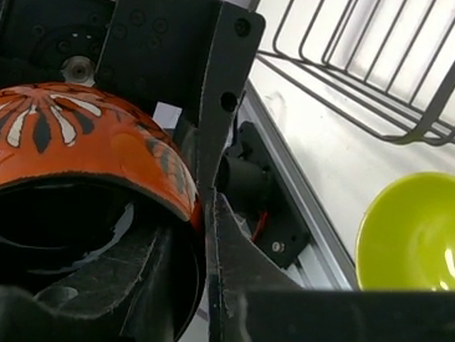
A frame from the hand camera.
Which horizontal side of the bowl at x=432, y=235 does the robot's hand occupy in the photo? Answer: Left.
moving the gripper 15 centimetres forward: do the fingertips end up past the bowl at x=432, y=235? Answer: Yes.
